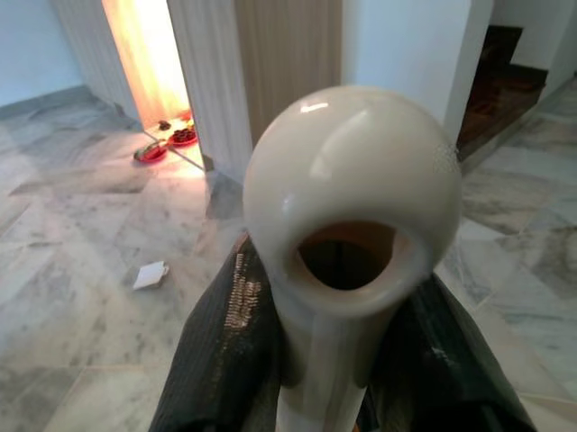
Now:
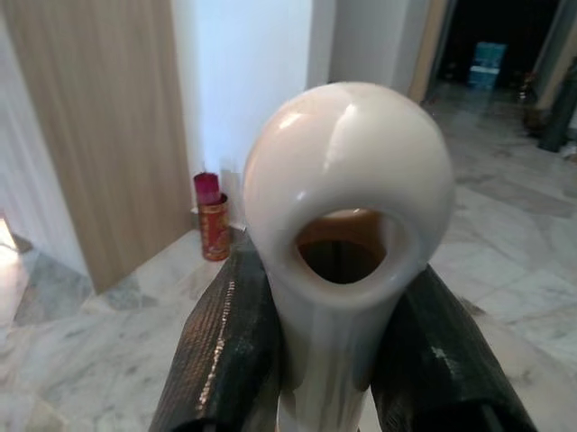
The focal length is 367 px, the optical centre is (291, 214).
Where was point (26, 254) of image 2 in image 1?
[210, 172]
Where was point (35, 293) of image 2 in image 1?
[217, 199]
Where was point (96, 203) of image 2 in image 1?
hidden
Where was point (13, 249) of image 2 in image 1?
[201, 168]
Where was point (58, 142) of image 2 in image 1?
[249, 76]
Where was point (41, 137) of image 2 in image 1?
[239, 71]
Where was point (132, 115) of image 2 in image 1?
[302, 57]
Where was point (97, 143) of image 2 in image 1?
[275, 79]
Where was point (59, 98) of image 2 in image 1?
[254, 40]
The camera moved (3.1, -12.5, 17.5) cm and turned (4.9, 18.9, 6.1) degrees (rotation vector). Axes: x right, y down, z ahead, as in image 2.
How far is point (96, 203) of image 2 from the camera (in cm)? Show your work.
Same point in image 1: hidden, so can't triangulate
Depth ≈ 100.8 cm
